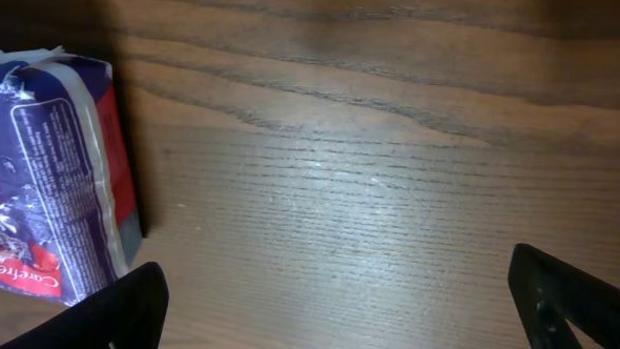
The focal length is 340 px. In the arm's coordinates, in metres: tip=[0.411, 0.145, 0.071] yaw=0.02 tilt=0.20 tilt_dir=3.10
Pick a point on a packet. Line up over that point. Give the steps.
Packet: at (67, 227)
Spot straight below the gripper: (359, 166)
Offset right in the picture ≈ -0.118 m
Offset up in the picture ≈ -0.017 m
Picture right, in the arm's axes = (cos(yaw), sin(yaw)) = (cos(0.02), sin(0.02)) = (1.000, 0.020)
Picture up, in the arm's axes = (-sin(yaw), cos(yaw)) = (-0.020, 1.000)
Move = offset right * picture right + offset up * picture up = -0.118 * (1.000, 0.020) + (-0.017) * (-0.020, 1.000) = (-0.118, -0.019) m
New position = tip + move = (0.411, 0.145) + (-0.118, -0.019) = (0.293, 0.126) m
Length of the move = sqrt((-0.118)^2 + (-0.019)^2) = 0.120 m
Lined up to begin with (within 0.02 m)? 0.120 >= 0.02, so no
